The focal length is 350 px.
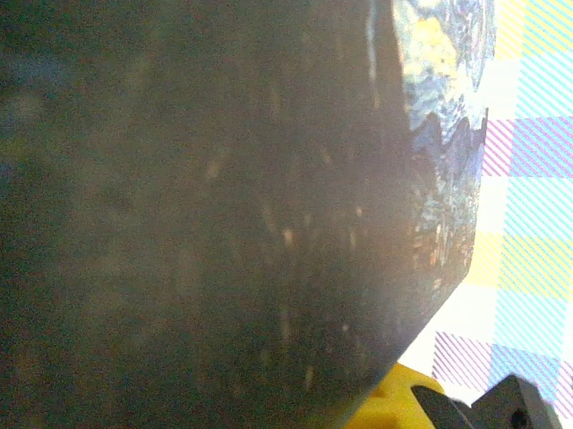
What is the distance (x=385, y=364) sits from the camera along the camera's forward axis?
0.220 feet

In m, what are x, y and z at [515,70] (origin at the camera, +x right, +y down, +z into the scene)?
(0.352, -0.219, 0.523)

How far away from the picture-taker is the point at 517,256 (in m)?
0.53

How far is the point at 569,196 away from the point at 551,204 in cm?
2.4

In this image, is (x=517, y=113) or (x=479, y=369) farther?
(x=479, y=369)

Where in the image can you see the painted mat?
(443, 107)

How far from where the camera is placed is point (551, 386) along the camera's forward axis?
20.42 inches

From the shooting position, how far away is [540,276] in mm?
519

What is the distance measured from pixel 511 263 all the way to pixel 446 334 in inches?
6.28

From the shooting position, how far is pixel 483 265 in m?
0.56

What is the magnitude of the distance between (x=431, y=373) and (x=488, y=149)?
0.36m

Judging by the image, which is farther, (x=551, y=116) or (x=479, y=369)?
(x=479, y=369)

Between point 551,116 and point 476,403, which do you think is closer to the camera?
point 476,403

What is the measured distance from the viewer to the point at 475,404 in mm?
128

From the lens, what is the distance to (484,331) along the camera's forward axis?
562 millimetres

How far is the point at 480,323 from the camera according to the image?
0.57m

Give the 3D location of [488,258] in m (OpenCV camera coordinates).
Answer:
(0.329, 0.069, 0.554)

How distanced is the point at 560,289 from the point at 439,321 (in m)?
0.18
